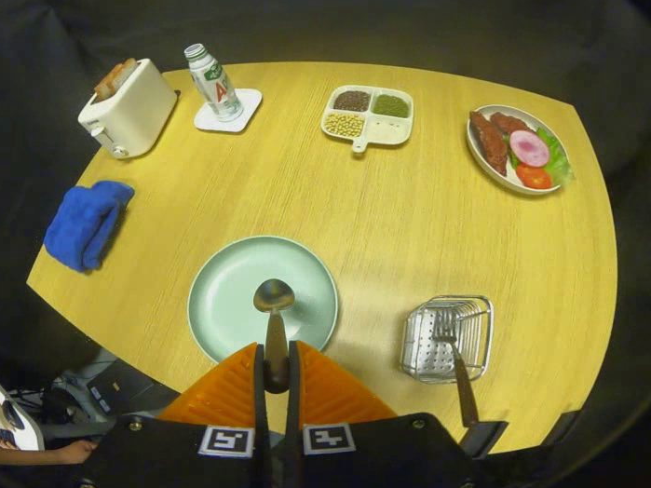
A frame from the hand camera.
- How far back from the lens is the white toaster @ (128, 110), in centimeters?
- 44.8 cm
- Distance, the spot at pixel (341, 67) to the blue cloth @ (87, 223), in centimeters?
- 66.0 cm
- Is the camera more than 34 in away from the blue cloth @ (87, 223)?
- Nope
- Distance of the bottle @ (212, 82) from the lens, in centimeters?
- 45.0 cm
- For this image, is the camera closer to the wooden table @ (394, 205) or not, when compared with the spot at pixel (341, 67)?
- Yep
